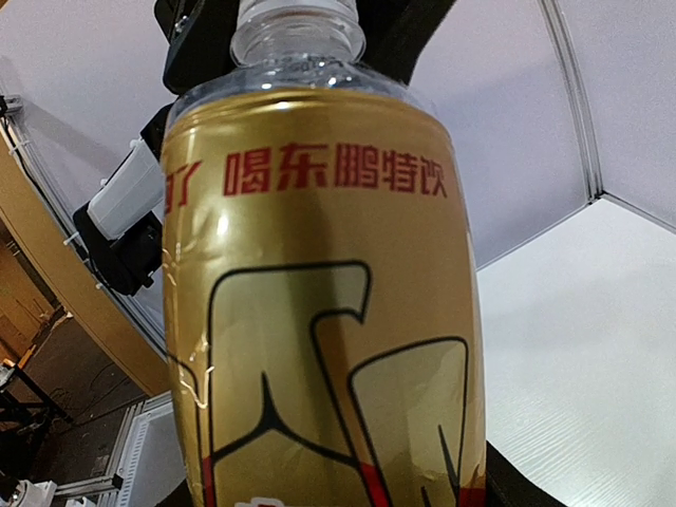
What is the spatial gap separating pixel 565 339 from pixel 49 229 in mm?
1804

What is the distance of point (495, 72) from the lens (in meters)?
0.590

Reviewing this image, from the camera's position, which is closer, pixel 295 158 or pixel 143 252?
pixel 295 158

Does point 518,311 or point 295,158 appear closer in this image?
point 295,158

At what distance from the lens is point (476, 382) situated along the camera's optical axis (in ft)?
0.207

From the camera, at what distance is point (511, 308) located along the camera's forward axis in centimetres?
55.1

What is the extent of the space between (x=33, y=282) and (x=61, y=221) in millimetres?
5347

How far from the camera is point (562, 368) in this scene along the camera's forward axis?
41.2 cm

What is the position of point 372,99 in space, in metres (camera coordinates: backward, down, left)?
(-0.060, -0.027, -0.007)

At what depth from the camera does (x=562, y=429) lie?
344 millimetres

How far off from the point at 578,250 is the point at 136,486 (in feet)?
3.285

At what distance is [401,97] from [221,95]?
34mm

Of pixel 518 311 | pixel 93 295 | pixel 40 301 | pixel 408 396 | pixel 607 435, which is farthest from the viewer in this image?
pixel 40 301

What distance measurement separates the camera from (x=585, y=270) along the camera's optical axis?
518 millimetres

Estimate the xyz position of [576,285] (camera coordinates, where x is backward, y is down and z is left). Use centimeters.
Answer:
(-50.8, 5.2, -40.8)

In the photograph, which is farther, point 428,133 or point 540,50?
point 540,50

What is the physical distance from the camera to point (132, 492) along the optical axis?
1.889 ft

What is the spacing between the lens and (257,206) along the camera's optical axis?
5.7cm

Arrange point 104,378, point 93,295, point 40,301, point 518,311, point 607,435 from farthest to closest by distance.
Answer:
1. point 40,301
2. point 104,378
3. point 93,295
4. point 518,311
5. point 607,435

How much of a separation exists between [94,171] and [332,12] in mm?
673

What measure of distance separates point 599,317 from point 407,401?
0.548 metres

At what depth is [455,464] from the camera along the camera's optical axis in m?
0.057

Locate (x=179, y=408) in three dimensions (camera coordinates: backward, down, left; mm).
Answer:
(-60, 29, 28)
